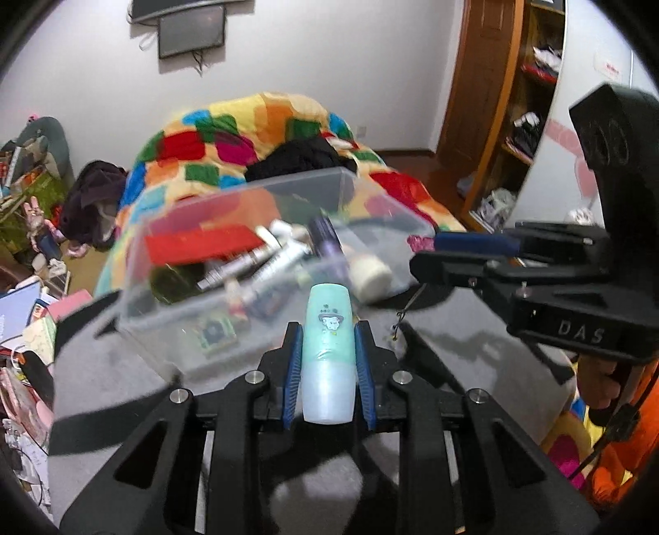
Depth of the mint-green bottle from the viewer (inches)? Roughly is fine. 4 inches.
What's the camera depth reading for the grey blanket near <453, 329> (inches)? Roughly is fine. 9 inches.
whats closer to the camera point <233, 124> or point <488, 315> Point <488, 315>.
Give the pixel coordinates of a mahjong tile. Not found.
